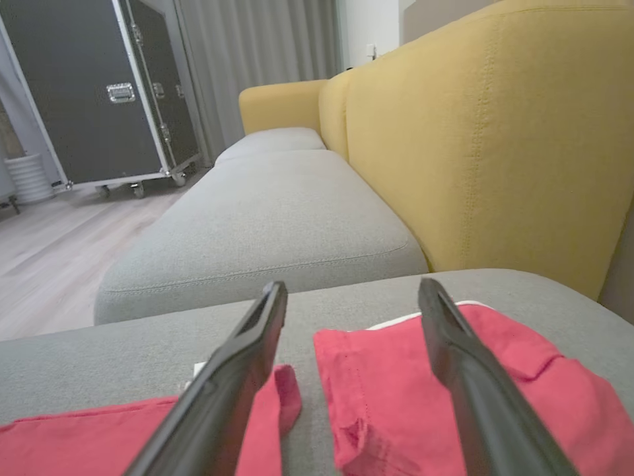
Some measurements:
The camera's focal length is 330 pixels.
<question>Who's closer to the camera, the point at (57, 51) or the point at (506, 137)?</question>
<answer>point at (506, 137)</answer>
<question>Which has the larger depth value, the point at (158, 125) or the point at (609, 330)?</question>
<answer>point at (158, 125)</answer>
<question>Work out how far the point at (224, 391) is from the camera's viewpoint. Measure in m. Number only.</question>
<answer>0.07</answer>
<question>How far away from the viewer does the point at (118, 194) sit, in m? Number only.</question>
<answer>2.66</answer>
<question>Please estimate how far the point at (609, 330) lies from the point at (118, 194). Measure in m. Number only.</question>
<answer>3.01</answer>
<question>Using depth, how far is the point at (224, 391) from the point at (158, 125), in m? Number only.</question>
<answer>2.64</answer>
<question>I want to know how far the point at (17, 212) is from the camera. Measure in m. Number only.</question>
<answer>2.50</answer>
